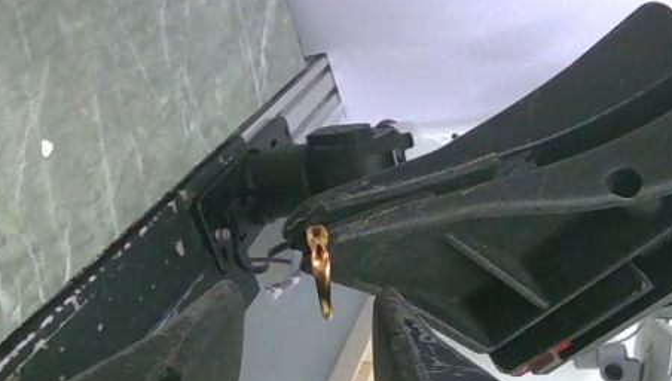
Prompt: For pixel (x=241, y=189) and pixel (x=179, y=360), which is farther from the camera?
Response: Of pixel (x=241, y=189) and pixel (x=179, y=360), the camera is farther from pixel (x=241, y=189).

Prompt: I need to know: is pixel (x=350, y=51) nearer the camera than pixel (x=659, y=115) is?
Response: No

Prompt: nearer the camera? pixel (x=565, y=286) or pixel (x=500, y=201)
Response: Checking pixel (x=565, y=286) against pixel (x=500, y=201), the one with less depth is pixel (x=500, y=201).

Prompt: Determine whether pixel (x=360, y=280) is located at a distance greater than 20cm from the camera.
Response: No

